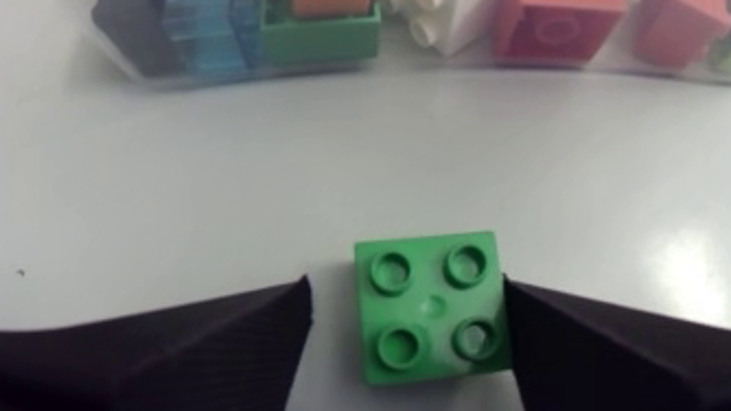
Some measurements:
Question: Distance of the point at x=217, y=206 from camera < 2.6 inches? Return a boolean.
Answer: false

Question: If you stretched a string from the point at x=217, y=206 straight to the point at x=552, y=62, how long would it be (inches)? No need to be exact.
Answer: 4

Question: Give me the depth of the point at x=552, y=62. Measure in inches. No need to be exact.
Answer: 5

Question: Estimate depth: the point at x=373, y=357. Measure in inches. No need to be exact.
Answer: 4

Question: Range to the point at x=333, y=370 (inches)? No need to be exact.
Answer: 5

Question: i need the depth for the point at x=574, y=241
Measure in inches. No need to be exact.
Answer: 5

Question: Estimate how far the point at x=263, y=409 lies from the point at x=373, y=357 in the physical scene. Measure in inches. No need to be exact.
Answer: 1

